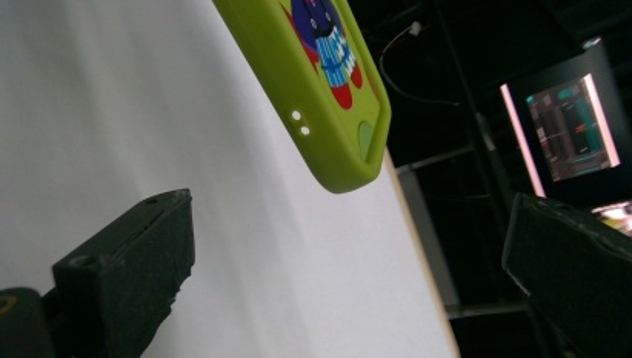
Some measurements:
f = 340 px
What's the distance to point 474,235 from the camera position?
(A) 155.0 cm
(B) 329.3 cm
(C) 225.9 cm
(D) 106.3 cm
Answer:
A
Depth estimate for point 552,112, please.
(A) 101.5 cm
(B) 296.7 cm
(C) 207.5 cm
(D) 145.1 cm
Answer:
A
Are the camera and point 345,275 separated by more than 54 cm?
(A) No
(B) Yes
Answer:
A
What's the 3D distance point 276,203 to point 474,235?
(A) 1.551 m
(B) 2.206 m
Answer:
A
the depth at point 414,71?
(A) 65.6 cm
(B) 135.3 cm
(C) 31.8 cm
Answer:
B
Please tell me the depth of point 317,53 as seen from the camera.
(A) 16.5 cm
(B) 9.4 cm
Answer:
B
